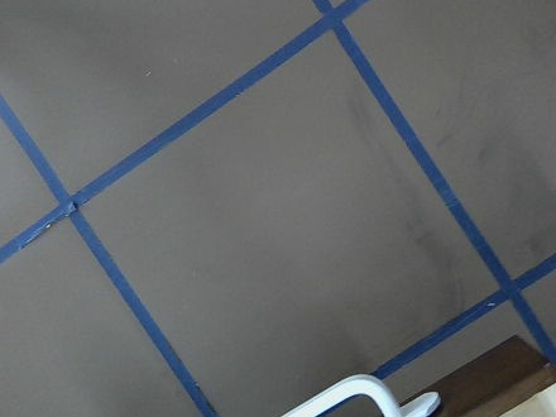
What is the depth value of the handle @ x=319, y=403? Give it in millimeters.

I'd estimate 302 mm.

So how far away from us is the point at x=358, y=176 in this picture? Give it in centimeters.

It's about 43.5 cm away.

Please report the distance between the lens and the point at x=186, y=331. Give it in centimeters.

Estimated at 46.0 cm.

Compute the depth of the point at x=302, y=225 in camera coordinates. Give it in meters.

About 0.443 m.

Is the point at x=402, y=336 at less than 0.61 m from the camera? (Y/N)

Y

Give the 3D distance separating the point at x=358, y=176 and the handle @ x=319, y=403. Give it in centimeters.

That's roughly 18.7 cm.

